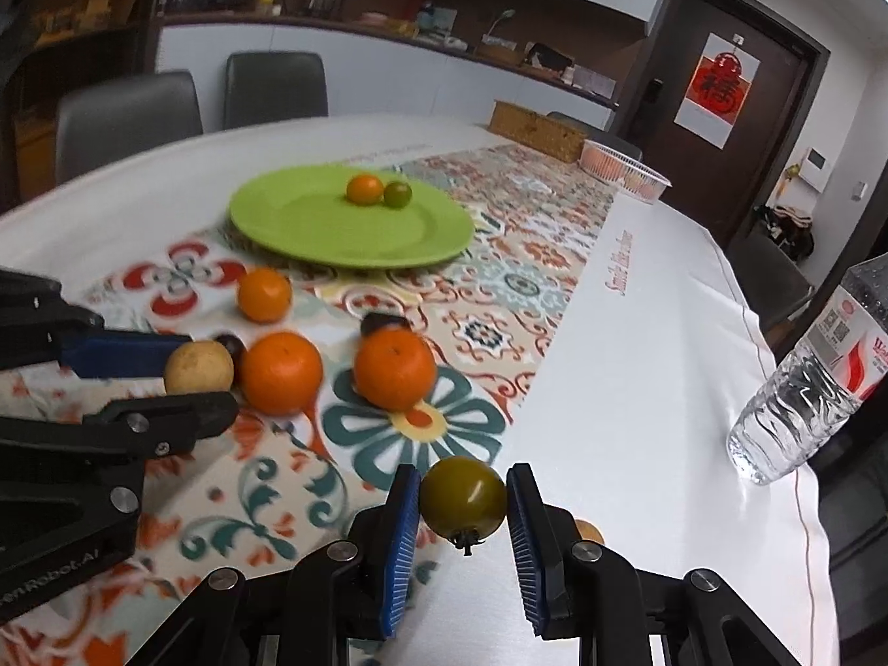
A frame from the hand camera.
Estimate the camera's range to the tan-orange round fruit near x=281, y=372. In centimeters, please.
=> 16.0 centimeters
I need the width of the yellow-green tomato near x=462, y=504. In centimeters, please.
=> 2.7 centimeters
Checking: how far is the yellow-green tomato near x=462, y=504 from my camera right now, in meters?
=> 0.109 meters
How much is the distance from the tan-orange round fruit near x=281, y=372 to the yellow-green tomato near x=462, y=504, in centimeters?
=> 10.0 centimeters
